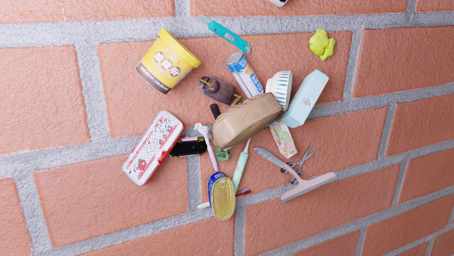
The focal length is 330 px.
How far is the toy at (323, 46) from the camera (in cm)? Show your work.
Endpoints: (313, 35), (332, 55)
True size ≈ 8.4 cm
Size in the image = √((332 − 313)² + (55 − 35)²) = 28 px
Depth = focal length × true size ÷ size in the image = 330 × 8.4 ÷ 28 = 99.0 cm
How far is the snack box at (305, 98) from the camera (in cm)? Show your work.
Endpoints: (321, 71), (289, 127)
True size ≈ 19.2 cm
Size in the image = √((321 − 289)² + (127 − 71)²) = 64 px
Depth = focal length × true size ÷ size in the image = 330 × 19.2 ÷ 64 = 99.0 cm
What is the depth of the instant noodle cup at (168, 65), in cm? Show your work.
Endpoints: (159, 31), (197, 67)
True size ≈ 12.4 cm
Size in the image = √((197 − 159)² + (67 − 31)²) = 52 px
Depth = focal length × true size ÷ size in the image = 330 × 12.4 ÷ 52 = 78.7 cm
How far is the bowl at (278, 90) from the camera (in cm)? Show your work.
Endpoints: (290, 70), (283, 111)
True size ≈ 11.9 cm
Size in the image = √((290 − 283)² + (111 − 70)²) = 42 px
Depth = focal length × true size ÷ size in the image = 330 × 11.9 ÷ 42 = 93.5 cm
